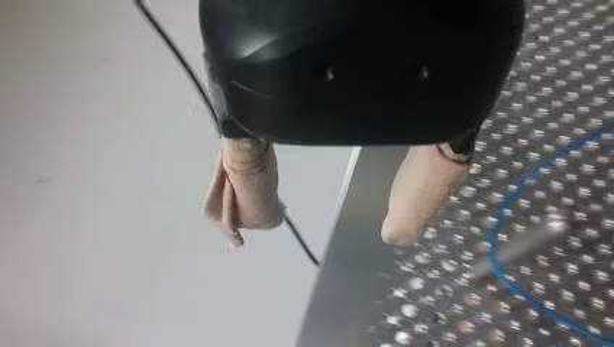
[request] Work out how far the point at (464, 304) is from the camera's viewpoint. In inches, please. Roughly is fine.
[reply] approx. 13 in
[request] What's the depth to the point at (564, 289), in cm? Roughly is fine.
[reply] approx. 31 cm
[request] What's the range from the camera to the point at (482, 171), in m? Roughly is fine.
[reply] approx. 0.35 m
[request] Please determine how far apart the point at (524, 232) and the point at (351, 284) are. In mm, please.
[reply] approx. 150 mm
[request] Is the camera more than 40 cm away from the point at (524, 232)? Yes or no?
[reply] no
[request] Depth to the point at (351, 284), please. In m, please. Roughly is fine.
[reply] approx. 0.33 m
